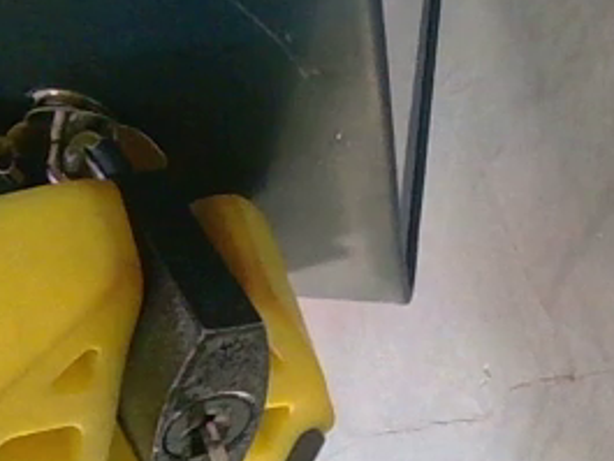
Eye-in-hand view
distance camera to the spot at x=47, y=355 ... 0.097 m
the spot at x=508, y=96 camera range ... 0.214 m
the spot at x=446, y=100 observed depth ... 0.244 m
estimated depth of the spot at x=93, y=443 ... 0.107 m
